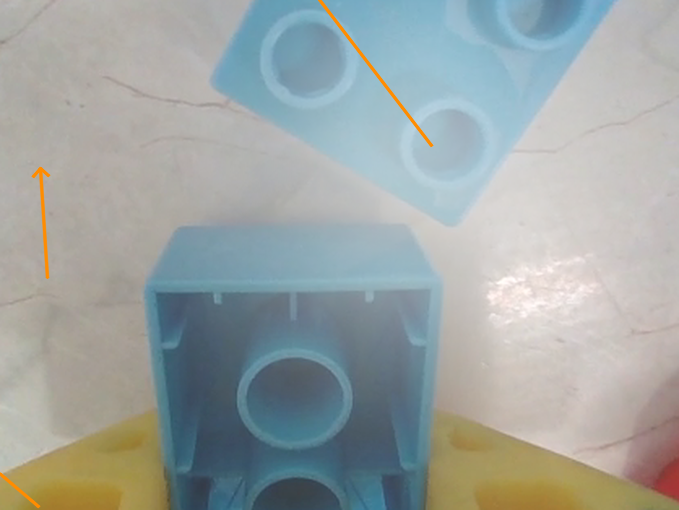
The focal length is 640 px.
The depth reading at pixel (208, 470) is three inches.
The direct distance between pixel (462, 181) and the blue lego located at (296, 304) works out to one inch.
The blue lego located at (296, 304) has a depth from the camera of three inches.
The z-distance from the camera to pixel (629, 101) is three inches.
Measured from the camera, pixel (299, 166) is three inches away.
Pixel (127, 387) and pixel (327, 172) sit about two inches from each other.
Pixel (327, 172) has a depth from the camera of three inches.
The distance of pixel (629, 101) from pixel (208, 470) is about three inches.
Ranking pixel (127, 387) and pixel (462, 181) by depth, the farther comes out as pixel (127, 387).
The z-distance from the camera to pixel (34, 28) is three inches.
